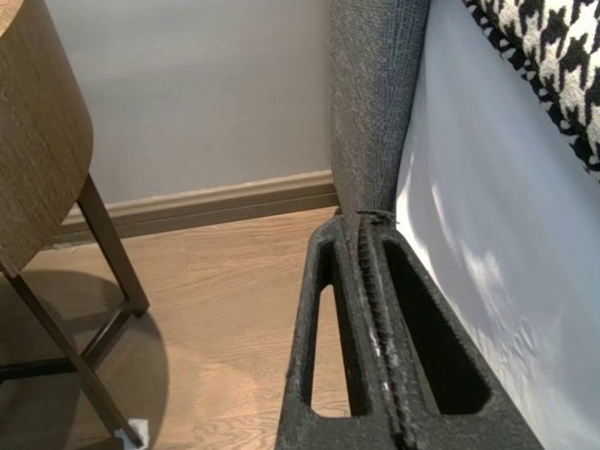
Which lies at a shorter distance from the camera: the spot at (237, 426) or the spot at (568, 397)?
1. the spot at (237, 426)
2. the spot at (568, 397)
2. the spot at (568, 397)
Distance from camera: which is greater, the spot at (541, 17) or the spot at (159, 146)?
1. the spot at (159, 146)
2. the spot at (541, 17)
1. the spot at (159, 146)
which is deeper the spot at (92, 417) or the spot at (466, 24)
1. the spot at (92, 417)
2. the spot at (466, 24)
1. the spot at (92, 417)
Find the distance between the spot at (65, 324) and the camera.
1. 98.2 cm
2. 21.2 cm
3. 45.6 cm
1. 98.2 cm
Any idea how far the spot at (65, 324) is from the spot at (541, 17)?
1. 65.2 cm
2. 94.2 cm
2. 94.2 cm
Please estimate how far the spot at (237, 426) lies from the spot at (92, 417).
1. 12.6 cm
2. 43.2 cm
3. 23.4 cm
3. 23.4 cm
